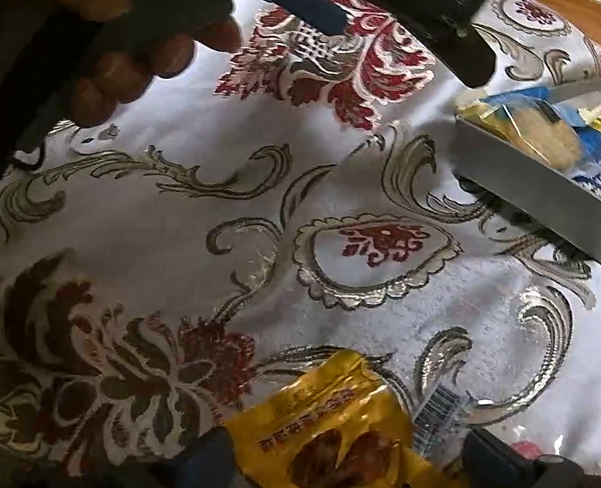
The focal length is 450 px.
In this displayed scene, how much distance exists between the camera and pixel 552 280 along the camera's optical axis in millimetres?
171

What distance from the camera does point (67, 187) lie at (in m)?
0.242

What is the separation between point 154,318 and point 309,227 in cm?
7.9

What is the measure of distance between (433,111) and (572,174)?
88 mm

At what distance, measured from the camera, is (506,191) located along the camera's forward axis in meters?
0.234

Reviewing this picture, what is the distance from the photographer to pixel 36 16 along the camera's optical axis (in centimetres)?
11.0

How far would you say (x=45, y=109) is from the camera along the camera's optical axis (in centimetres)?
12.9

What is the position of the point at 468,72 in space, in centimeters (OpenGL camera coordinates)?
(6.0, 6.7, -15.4)

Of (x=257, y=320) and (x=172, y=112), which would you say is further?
(x=172, y=112)

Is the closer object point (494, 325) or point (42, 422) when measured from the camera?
point (42, 422)

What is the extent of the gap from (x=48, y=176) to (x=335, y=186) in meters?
0.174

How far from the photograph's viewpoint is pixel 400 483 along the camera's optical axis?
113 millimetres

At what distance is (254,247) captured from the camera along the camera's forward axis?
8.75 inches

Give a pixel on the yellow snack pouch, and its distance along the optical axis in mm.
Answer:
(362, 470), 120 mm

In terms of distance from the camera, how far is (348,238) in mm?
191

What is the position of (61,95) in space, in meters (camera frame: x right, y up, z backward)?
(-0.079, 0.052, -0.131)

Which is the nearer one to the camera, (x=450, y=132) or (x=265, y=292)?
(x=265, y=292)

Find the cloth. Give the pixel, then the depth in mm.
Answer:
[161,247], 218 mm

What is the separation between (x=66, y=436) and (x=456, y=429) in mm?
140
